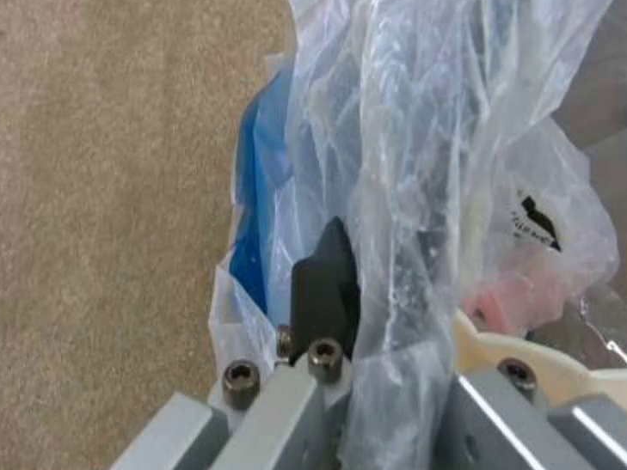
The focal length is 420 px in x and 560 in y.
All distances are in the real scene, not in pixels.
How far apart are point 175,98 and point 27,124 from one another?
13.9 cm

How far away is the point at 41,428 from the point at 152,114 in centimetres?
23.5

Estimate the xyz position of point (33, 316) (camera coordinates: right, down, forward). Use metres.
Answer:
(-0.234, 0.051, 0.342)

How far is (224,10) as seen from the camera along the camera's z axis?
47.9 centimetres

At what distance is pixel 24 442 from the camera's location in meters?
0.311

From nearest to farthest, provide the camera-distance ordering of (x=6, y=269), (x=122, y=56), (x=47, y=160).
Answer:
1. (x=6, y=269)
2. (x=47, y=160)
3. (x=122, y=56)

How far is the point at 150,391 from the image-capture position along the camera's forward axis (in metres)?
0.337

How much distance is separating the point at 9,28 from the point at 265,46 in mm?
265

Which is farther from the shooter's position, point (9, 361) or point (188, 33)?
point (188, 33)

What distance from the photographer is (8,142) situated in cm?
39.2

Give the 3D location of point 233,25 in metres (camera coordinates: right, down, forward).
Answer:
(-0.090, -0.176, 0.474)

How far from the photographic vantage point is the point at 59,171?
389 millimetres

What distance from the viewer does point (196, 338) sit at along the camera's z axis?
35.6cm

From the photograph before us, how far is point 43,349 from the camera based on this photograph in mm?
335

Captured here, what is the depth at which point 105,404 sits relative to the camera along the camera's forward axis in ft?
1.076

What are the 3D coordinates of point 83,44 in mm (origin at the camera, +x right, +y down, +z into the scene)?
(-241, -150, 440)

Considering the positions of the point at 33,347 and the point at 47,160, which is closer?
the point at 33,347

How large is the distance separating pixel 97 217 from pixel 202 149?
108 mm

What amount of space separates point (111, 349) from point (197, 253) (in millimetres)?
93

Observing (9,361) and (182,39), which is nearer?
(9,361)

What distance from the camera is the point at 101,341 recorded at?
0.343 m

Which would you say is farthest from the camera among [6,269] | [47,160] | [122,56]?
[122,56]

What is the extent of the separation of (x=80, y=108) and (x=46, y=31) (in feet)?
0.286
